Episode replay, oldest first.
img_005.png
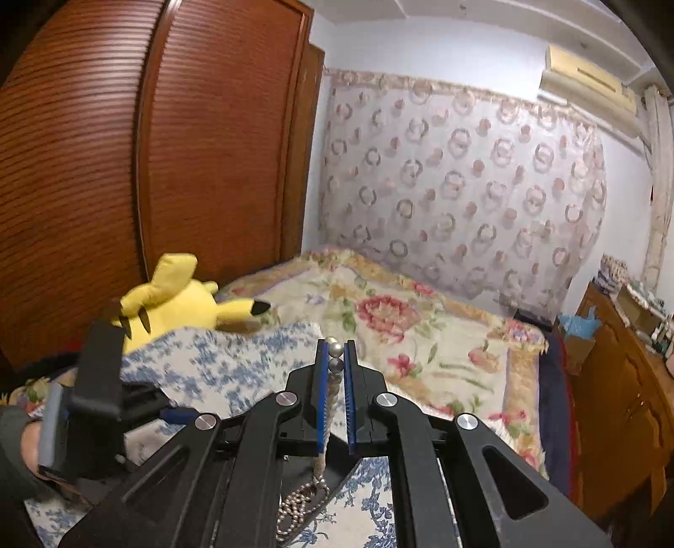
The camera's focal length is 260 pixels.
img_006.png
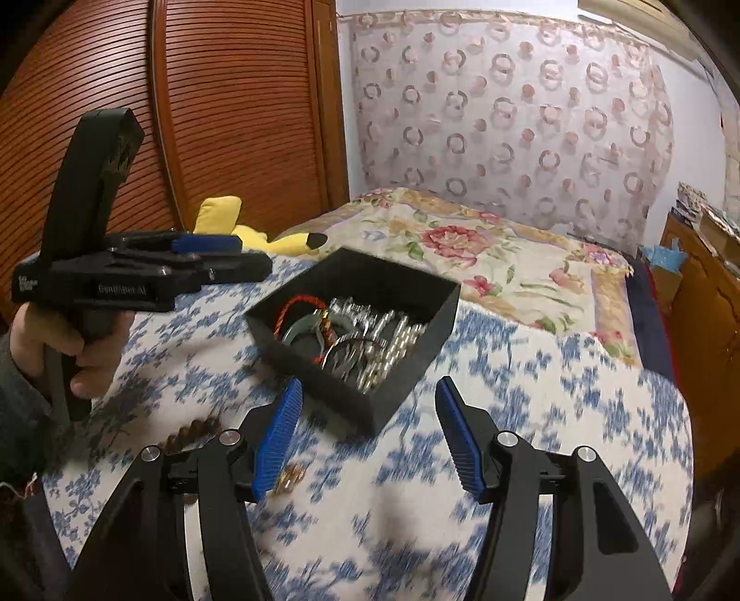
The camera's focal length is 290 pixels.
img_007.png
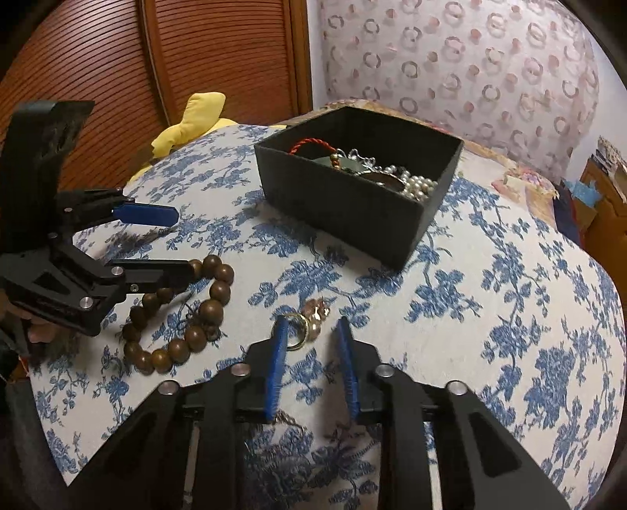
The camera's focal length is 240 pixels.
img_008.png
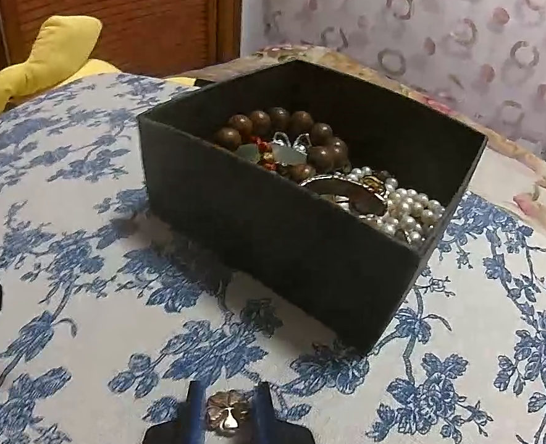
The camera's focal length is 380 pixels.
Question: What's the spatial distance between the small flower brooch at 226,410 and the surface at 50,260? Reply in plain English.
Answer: The surface at 50,260 lies at a distance from the small flower brooch at 226,410 of about 11.4 cm.

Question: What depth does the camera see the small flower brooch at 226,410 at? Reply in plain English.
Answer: The range from the camera to the small flower brooch at 226,410 is 11.6 cm.

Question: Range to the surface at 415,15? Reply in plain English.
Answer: The distance between the lens and the surface at 415,15 is 162.7 cm.

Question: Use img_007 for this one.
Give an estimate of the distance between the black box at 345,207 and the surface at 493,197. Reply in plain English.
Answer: The Euclidean distance from the black box at 345,207 to the surface at 493,197 measures 18.5 cm.

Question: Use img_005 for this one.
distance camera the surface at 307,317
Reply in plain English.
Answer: The distance between the lens and the surface at 307,317 is 95.8 cm.

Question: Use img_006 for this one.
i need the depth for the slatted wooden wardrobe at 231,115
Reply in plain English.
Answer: From the look of it, the slatted wooden wardrobe at 231,115 is 72.1 cm from the camera.

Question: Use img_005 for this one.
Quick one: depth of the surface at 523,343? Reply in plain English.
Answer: The z-distance from the camera to the surface at 523,343 is 91.8 cm.

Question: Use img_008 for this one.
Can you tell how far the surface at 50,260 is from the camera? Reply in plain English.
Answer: Along the camera's viewing axis, the surface at 50,260 is 16.3 cm out.

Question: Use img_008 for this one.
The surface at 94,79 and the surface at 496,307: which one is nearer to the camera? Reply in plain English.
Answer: Looking at the surface at 94,79 and the surface at 496,307, what sits nearer the lens is the surface at 496,307.

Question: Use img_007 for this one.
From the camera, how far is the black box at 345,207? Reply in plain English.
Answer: The black box at 345,207 is at a depth of 14.5 cm.

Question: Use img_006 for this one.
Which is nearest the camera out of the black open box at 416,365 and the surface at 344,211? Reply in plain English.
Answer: For the black open box at 416,365 versus the surface at 344,211, closer to the camera is the black open box at 416,365.

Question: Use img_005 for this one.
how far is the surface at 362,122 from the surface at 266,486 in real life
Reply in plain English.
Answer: distance from the surface at 266,486 to the surface at 362,122 is roughly 219.4 cm

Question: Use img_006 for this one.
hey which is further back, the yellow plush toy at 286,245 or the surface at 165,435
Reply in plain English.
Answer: Between the yellow plush toy at 286,245 and the surface at 165,435, the object deeper in the scene is the yellow plush toy at 286,245.

